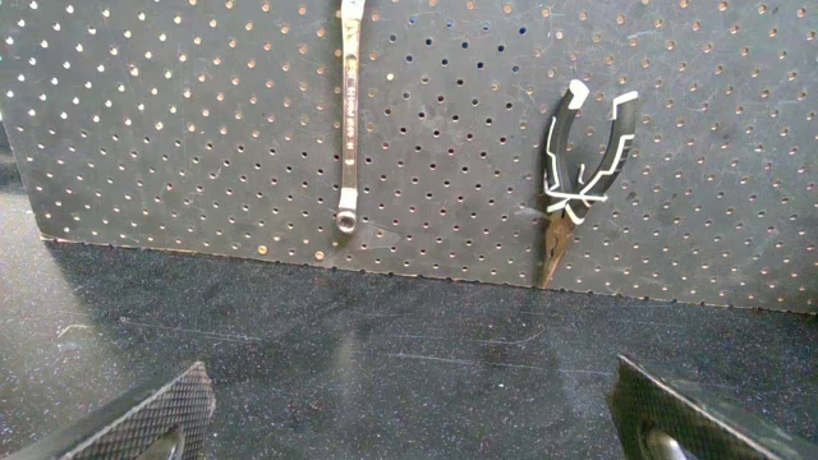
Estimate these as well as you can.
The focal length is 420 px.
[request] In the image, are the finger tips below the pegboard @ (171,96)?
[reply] Yes.
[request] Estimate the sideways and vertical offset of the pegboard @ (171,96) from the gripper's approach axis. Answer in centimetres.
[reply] Go 19.6cm left and 2.4cm up.
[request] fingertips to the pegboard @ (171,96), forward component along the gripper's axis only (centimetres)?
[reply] The pegboard @ (171,96) is 25.3cm ahead.
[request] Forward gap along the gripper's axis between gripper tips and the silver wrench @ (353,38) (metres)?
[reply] Looks like 0.242m.
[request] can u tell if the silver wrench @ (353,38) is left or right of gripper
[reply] The silver wrench @ (353,38)? left.
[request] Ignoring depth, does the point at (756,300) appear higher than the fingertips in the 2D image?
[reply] Yes.
